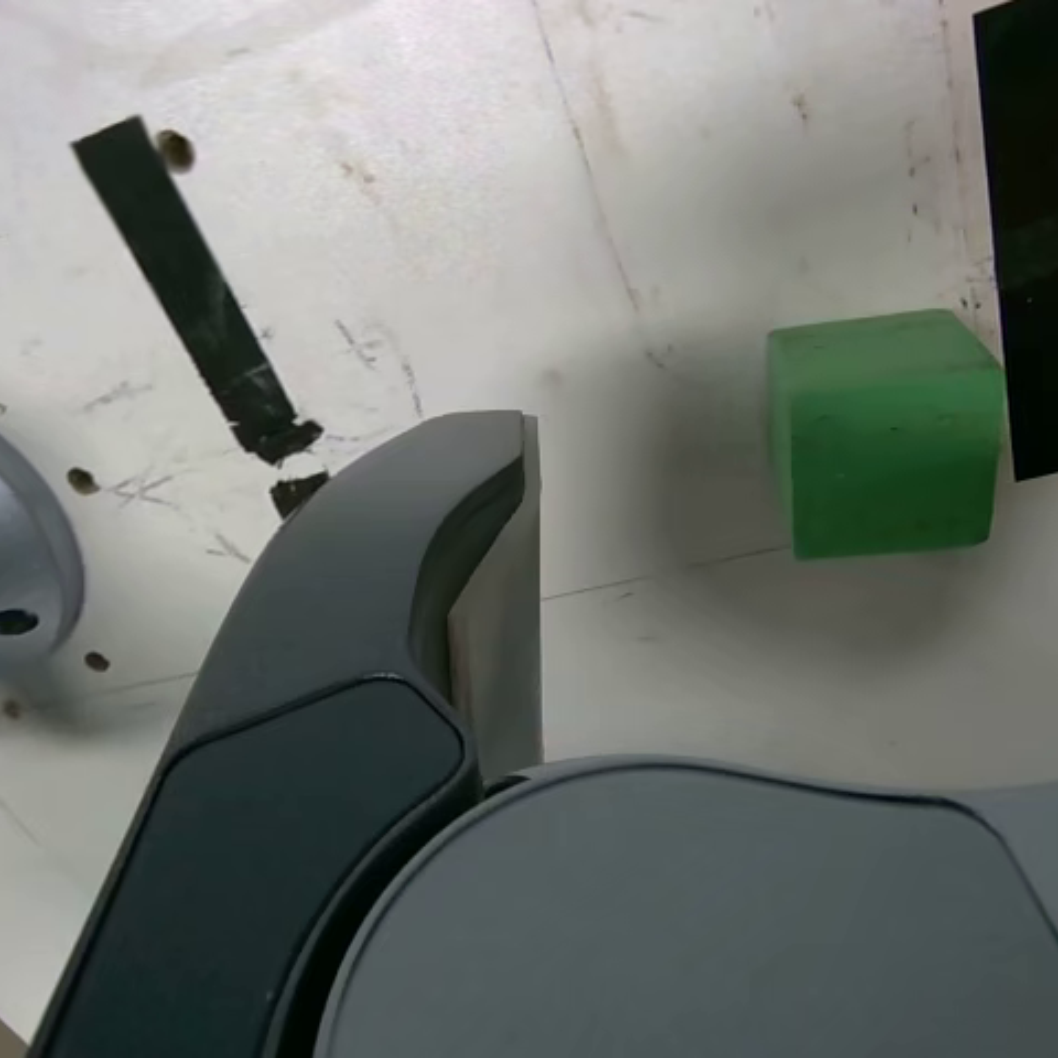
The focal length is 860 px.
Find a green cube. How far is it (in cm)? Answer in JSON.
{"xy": [889, 402], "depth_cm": 16.6}
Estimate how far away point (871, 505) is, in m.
0.18
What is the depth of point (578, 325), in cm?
20.6
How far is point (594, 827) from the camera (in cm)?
6.0
